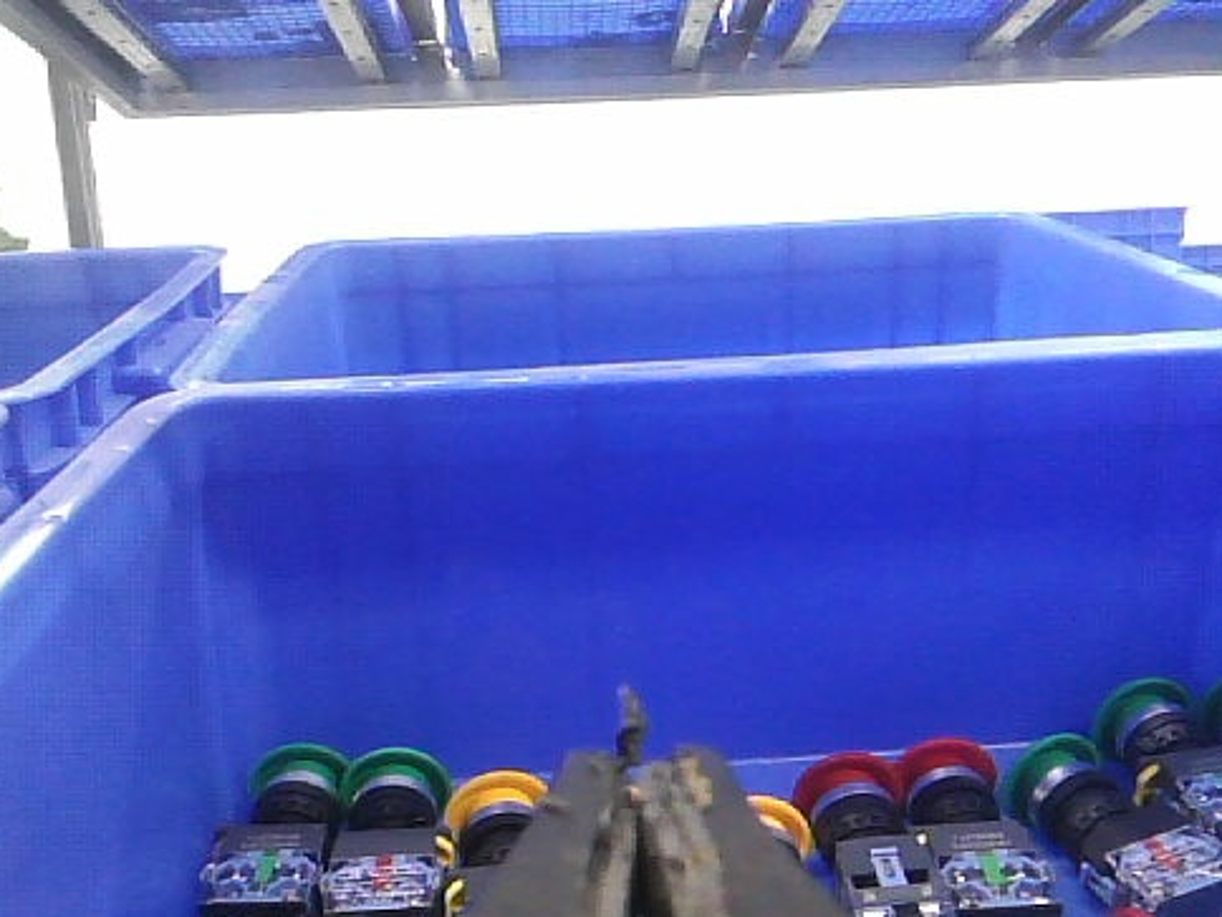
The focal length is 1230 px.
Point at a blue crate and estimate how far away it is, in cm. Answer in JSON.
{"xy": [723, 291], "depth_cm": 73.7}
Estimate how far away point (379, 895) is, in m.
0.373
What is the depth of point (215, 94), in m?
1.930
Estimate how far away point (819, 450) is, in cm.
43.2
